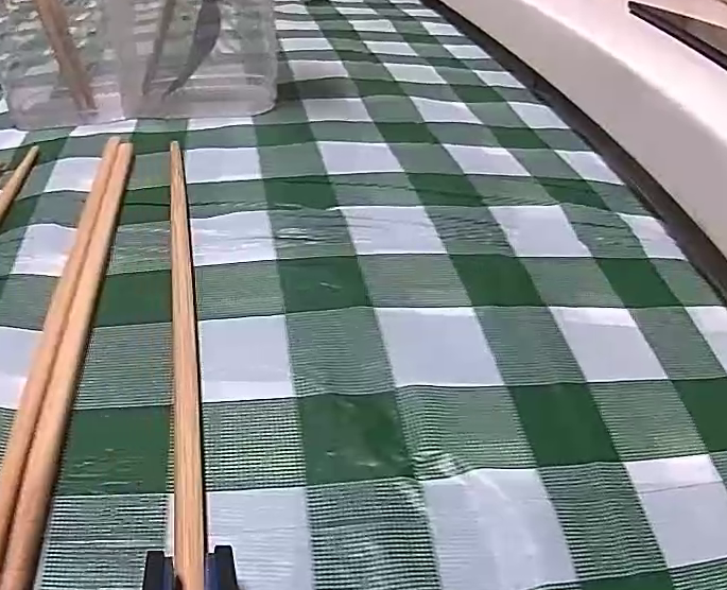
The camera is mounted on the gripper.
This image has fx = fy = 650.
At what distance from the camera does the spot at (463, 357) appear? I need it in centimetres. Number only.
18.1
For this image, determine the depth of the spot at (586, 557). I need it in centimetres. Number only.
13.3
Tell me whether the spot at (674, 56) is closer to the camera than the spot at (638, 490). Yes or no?
No.
depth from camera for the spot at (496, 165)
I need it in centimetres. Number only.
28.3
Depth reading at the spot at (264, 374)? I need it in centimetres. Number only.
16.9
What's the distance from my viewpoint to the spot at (145, 302)? I need it in centimetres. Number only.
18.9
how far is the spot at (145, 302) from the spot at (463, 357) in real life
I need it in centimetres. Number only.
9.5
